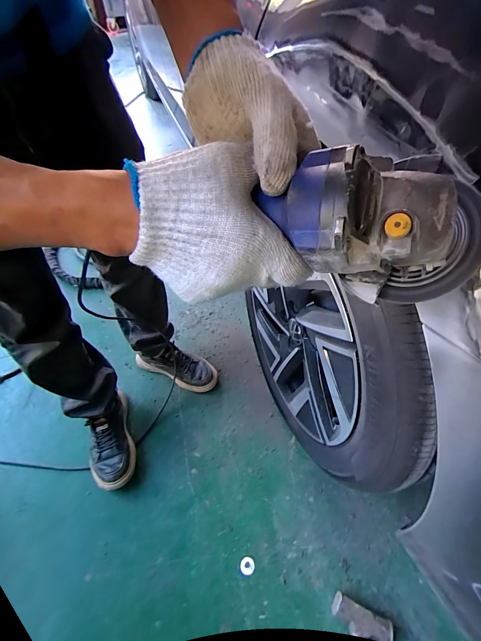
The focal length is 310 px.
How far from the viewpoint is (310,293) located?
584 millimetres

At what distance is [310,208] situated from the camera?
18.2 cm

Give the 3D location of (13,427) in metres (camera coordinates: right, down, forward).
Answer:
(-0.557, 0.264, 0.750)

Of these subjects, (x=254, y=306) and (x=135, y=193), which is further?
(x=254, y=306)

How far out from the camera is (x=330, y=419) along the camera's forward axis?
1.869 ft

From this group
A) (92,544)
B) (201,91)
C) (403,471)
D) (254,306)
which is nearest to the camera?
(201,91)

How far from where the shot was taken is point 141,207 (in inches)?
7.30

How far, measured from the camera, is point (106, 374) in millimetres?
723

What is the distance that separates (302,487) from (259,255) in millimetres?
717

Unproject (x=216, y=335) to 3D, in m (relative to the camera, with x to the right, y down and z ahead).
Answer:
(-0.080, 0.051, 1.022)

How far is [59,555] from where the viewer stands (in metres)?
0.635

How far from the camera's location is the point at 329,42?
30.4cm

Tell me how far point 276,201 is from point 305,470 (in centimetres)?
73.7

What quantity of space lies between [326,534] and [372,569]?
10.6 cm

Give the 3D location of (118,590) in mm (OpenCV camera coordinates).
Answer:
(-238, 528, 596)

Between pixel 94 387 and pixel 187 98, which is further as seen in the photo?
pixel 94 387

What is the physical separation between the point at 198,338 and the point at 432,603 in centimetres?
83.0

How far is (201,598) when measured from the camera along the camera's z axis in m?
0.596

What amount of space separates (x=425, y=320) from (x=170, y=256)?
0.738 feet

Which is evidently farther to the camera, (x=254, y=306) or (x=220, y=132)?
(x=254, y=306)

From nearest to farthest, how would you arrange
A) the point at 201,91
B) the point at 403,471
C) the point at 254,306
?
the point at 201,91
the point at 403,471
the point at 254,306

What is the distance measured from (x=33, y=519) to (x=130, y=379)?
1.220ft

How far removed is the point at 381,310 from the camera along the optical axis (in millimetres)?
356
